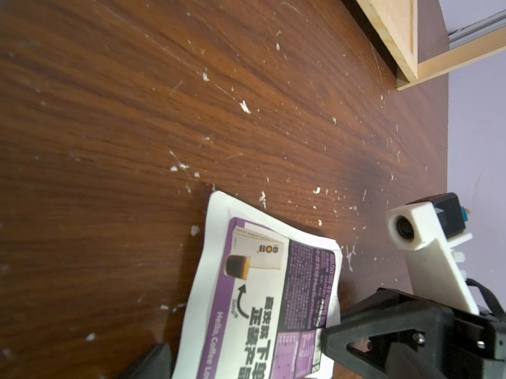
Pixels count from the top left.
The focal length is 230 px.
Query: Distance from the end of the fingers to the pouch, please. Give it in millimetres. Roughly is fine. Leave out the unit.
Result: 26
